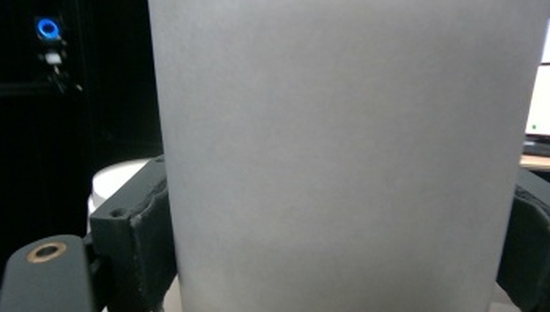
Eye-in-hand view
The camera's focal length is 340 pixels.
the spot at pixel (68,175) distance to camera:
141 cm.
less depth (the spot at pixel (33,178) vs the spot at pixel (549,118)):
The spot at pixel (33,178).
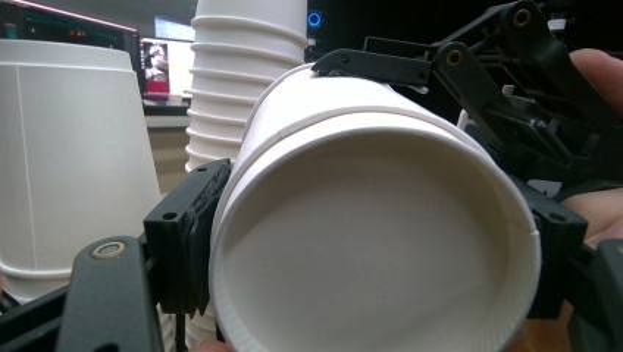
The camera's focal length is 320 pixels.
the spot at pixel (131,109) distance to camera:
17 cm.
less depth (the spot at pixel (168,125) vs the spot at pixel (376,140)):
The spot at pixel (376,140).
